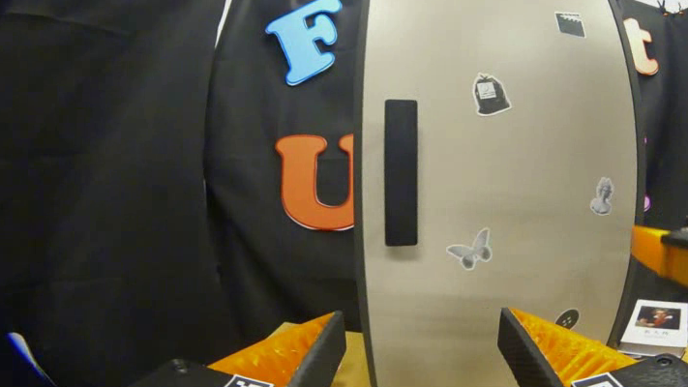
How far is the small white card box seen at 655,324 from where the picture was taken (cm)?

~31.7 cm

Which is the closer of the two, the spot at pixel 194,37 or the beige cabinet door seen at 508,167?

The beige cabinet door seen at 508,167

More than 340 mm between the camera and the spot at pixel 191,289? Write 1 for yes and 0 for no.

1

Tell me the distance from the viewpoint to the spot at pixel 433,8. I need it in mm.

~288 mm

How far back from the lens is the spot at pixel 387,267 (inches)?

~12.8 in

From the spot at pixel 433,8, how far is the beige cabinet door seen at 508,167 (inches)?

~9.0 in

